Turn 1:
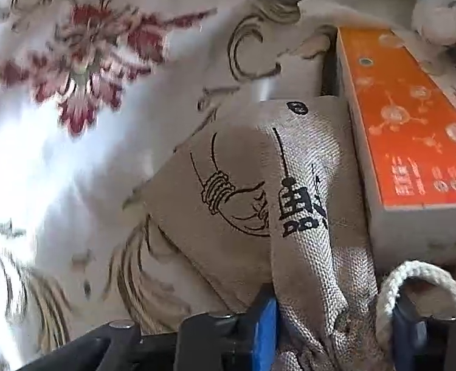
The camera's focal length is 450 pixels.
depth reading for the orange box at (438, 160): 6.4in
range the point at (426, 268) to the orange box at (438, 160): 2.0in
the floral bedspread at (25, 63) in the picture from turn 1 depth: 12.2in
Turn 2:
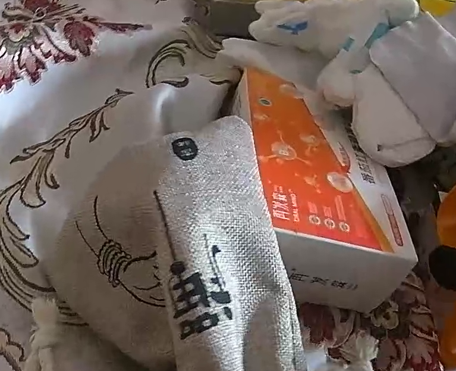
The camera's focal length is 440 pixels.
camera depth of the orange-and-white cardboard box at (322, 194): 7.6in
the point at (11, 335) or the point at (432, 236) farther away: the point at (432, 236)
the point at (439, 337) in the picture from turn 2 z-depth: 7.5in
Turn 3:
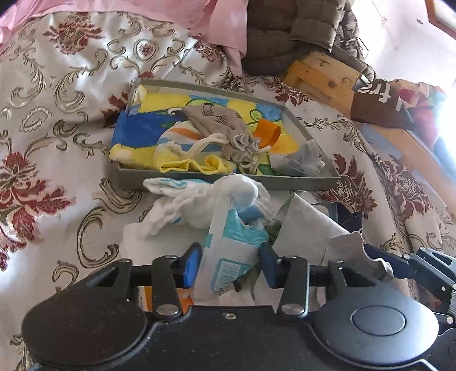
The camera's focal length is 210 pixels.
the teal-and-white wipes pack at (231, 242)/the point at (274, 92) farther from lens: the point at (274, 92)
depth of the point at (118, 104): 12.3in
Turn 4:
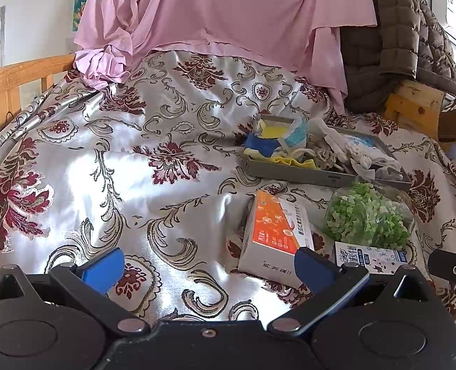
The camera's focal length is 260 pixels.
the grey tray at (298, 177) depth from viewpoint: 19.3in
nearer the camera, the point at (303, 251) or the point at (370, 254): the point at (303, 251)
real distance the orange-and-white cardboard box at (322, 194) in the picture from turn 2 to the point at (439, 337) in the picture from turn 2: 3.6in
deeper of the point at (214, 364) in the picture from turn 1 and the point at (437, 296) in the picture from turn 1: the point at (437, 296) in the picture from turn 1
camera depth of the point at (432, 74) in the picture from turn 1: 7.9in
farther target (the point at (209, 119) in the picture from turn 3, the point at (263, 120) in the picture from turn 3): the point at (263, 120) in the picture from turn 3
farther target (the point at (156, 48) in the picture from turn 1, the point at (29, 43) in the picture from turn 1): the point at (29, 43) in the picture from turn 1
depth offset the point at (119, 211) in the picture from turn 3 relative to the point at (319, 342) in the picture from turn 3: 6.5in
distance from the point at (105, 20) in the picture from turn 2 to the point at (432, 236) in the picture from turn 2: 11.9in
